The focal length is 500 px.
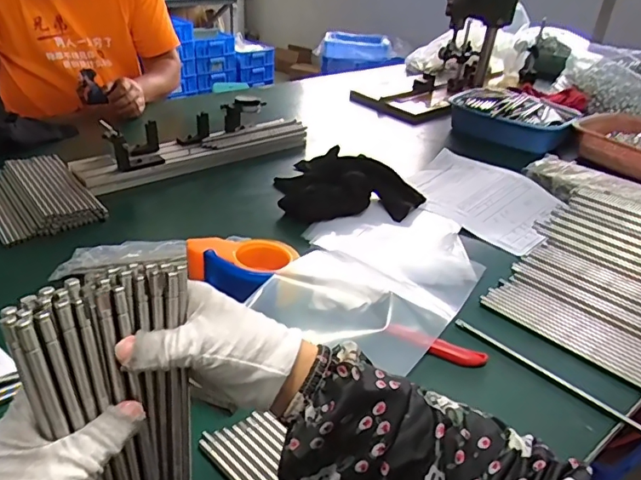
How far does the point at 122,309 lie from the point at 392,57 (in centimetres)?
276.4

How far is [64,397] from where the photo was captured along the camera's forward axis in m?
0.274

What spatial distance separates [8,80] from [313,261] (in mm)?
1031

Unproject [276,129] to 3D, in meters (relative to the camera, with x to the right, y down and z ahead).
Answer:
(-0.092, -0.230, 1.047)

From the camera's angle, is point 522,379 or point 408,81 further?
point 408,81

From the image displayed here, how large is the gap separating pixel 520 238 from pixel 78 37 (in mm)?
1111

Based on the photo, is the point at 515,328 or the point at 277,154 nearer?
the point at 515,328

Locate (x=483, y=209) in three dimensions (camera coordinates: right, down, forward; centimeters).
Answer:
(27.5, -5.1, 84.9)

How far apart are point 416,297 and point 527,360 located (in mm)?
145

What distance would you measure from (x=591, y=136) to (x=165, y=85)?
1007mm

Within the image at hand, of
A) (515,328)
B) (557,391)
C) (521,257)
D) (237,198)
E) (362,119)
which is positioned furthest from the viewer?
(362,119)

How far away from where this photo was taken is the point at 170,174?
92.8 centimetres

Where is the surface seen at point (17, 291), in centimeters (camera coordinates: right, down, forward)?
(-38.2, 6.5, 62.7)

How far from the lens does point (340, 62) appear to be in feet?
9.216

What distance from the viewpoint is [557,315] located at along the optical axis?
2.108 ft

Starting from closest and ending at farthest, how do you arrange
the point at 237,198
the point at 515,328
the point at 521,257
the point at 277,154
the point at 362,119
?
the point at 515,328 < the point at 521,257 < the point at 237,198 < the point at 277,154 < the point at 362,119

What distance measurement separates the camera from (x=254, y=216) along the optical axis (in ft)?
2.803

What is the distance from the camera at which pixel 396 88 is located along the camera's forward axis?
4.456 feet

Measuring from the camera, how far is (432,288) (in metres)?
0.684

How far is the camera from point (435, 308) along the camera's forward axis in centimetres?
62.3

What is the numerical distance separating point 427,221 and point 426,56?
0.961m

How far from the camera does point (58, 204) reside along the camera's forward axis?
0.766 metres

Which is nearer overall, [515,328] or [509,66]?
[515,328]
